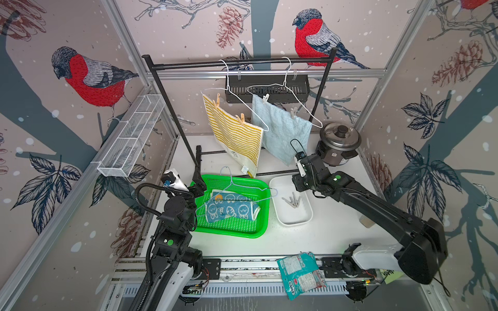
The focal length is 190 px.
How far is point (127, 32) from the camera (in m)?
0.796
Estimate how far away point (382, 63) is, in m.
0.924
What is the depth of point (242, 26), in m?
0.825
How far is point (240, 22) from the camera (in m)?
0.812
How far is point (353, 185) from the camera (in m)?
0.540
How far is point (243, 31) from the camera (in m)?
0.836
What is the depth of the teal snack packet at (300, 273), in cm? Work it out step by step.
Actual span ≈ 14.9 cm
Opposite edges: (282, 280), (318, 266)
Span in pixels = √((318 - 282)² + (280 - 266)²) = 39 px
Distance from the camera = focal length · actual span / span in pixels = 190 · 14.9 / 39 = 72.6 cm
